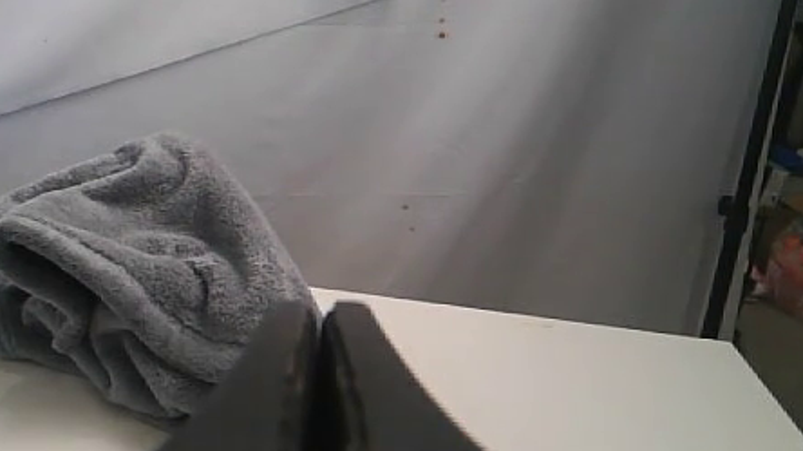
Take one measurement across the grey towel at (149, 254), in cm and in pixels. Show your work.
True size ≈ 16.9 cm
Endpoints: (34, 359), (233, 179)
Apparent size = √((233 − 34)² + (359 − 179)²) = 268 px
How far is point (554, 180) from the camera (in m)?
1.276
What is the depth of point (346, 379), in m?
0.094
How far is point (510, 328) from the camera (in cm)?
69.6
